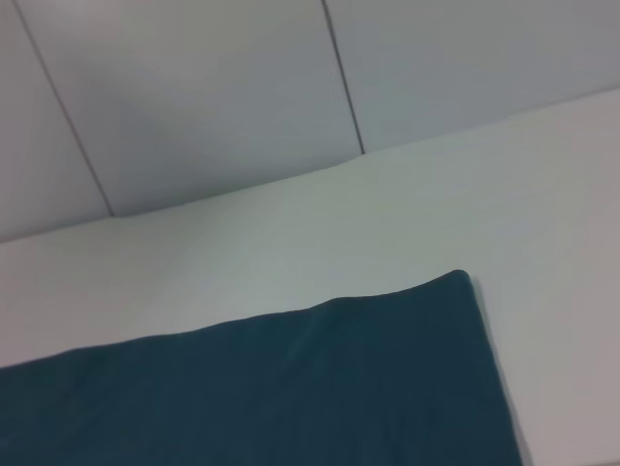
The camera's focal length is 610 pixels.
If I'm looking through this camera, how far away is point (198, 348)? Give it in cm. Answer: 50.9 centimeters.
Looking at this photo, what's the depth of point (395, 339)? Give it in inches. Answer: 17.4 inches.
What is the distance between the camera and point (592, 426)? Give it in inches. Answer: 12.8 inches.
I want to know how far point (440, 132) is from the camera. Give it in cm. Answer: 83.6 centimeters.
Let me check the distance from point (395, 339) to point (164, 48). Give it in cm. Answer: 55.1 centimeters.
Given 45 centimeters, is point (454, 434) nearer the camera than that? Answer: Yes.
